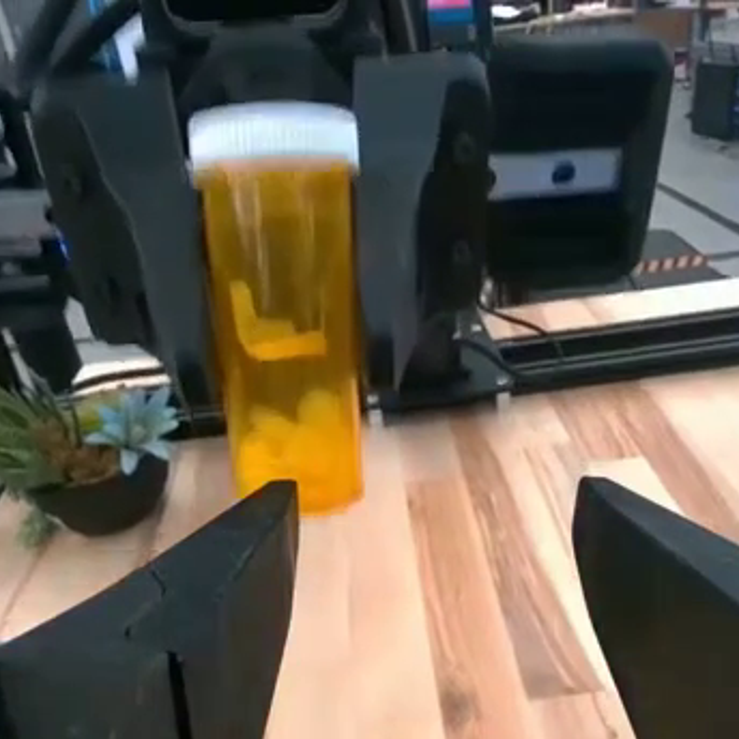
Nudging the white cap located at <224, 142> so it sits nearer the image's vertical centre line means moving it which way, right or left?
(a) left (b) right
b
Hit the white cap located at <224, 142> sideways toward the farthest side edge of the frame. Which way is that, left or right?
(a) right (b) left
a
